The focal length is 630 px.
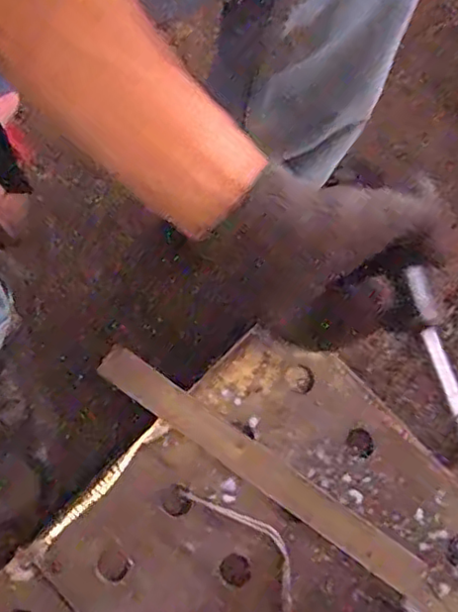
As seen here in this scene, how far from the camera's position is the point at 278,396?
1.883ft

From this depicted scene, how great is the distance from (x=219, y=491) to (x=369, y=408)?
0.491 feet

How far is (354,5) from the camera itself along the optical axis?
0.37 metres

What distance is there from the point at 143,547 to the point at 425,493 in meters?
0.25

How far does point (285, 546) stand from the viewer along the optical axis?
21.83 inches

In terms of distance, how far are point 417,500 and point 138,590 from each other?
0.818 feet

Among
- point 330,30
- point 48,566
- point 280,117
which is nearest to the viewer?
point 330,30

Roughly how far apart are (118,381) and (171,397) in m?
0.05

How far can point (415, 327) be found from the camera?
565mm

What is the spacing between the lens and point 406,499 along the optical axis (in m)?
0.57

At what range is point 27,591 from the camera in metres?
0.55

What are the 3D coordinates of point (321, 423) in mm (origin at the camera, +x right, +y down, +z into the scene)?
(80, 99, 572)

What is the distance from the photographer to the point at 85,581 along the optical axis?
554 mm

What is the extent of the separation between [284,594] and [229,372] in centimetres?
18.2

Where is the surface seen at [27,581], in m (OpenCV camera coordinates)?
(-0.171, 0.228, 0.549)

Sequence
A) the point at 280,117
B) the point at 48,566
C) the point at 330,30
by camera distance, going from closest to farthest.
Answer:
the point at 330,30 < the point at 280,117 < the point at 48,566

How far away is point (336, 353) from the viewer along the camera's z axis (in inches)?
22.61

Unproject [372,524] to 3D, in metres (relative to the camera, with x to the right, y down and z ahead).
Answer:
(0.121, 0.182, 0.568)

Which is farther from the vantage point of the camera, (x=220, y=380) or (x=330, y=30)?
(x=220, y=380)

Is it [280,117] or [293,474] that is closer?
[280,117]

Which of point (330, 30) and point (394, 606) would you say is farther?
point (394, 606)

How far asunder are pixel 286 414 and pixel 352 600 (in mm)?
155

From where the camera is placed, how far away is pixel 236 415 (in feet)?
1.87
